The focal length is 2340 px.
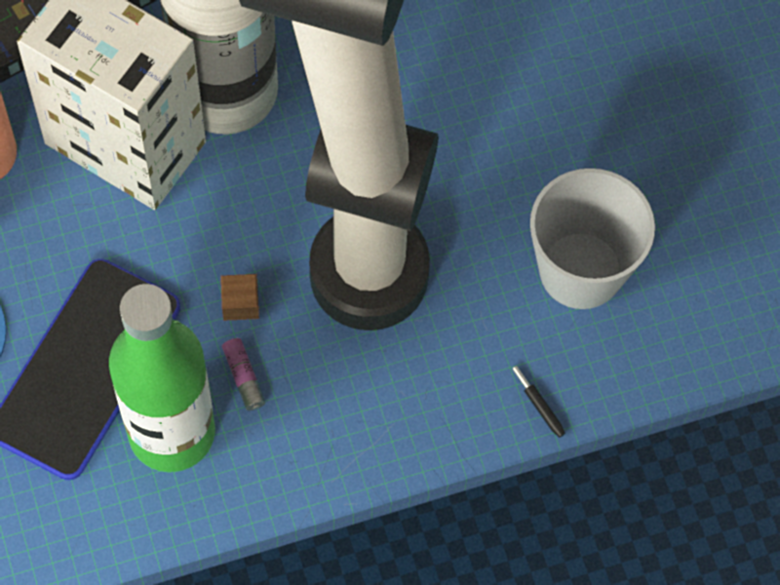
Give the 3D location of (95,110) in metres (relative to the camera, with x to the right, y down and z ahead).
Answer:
(-0.197, -0.122, 1.564)

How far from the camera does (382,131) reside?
1312 mm

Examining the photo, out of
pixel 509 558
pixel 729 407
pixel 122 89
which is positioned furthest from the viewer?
pixel 509 558

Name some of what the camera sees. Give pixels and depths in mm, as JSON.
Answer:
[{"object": "battery", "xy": [243, 374], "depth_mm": 1607}, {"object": "phone", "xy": [71, 376], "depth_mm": 1610}]

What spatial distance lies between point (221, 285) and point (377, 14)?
58.8cm

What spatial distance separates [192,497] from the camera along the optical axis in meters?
1.588

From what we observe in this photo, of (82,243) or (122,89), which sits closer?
(122,89)

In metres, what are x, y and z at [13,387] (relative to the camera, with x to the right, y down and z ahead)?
(-0.259, 0.065, 1.607)

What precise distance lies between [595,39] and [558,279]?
22.8 cm

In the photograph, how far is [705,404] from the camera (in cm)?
162.0

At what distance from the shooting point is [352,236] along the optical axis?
60.25 inches

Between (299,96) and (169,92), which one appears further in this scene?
(299,96)

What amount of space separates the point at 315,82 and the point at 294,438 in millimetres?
436

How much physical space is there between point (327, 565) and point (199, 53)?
99.5cm

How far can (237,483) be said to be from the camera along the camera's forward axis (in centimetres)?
159.2

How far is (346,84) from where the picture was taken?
1200 millimetres

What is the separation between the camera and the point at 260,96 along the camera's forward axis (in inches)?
65.34

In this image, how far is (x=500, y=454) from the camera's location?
1604mm
